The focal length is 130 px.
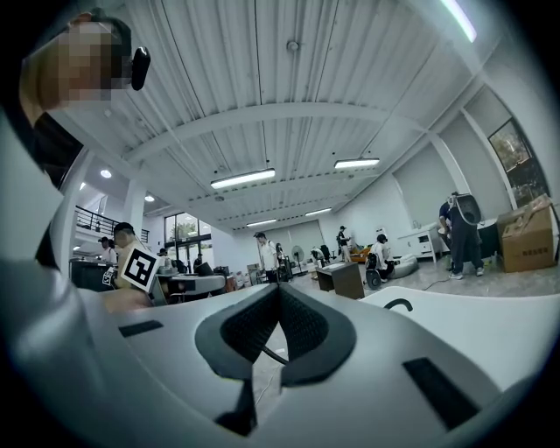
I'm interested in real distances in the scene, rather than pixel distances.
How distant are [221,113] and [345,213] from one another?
549.1cm

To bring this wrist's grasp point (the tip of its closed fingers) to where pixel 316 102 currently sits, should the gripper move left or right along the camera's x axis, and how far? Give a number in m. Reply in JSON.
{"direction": "right", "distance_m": 0.452}

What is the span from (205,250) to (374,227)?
736.6 centimetres

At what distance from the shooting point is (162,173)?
6.003ft

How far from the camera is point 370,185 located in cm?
404.9

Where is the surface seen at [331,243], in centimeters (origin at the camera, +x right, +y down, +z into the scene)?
(201.4, 96.3, 524.5)

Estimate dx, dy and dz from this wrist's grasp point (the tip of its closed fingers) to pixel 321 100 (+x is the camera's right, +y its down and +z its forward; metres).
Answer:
(0.527, -1.659, 1.260)

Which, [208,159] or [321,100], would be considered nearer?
[321,100]

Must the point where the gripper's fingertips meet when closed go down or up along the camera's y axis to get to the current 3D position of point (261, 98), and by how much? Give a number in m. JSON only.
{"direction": "up", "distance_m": 1.499}

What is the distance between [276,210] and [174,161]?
3.73 metres

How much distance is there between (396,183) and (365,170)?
1.01 m

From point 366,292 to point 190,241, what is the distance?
752.6 cm

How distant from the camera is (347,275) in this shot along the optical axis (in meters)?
1.75

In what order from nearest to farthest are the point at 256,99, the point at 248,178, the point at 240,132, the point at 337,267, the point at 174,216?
the point at 256,99
the point at 240,132
the point at 337,267
the point at 248,178
the point at 174,216

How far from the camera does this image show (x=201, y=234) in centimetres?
599.1

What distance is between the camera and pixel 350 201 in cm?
533.8

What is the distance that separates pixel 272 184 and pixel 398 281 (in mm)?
3504

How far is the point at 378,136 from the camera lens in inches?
83.74

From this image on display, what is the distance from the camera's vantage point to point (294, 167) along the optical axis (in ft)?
9.11

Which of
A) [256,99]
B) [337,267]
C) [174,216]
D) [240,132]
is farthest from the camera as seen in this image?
[174,216]

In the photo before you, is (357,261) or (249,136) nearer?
(249,136)

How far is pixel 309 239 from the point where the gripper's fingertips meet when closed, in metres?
5.38

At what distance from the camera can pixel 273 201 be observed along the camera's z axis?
4.26 meters

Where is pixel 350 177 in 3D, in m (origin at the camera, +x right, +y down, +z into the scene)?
(1.682, -1.072, 2.985)

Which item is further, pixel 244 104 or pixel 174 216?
pixel 174 216

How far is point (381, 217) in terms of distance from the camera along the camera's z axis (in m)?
3.84

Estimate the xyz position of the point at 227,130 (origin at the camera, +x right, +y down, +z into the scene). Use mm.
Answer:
(-758, -1247, 1558)
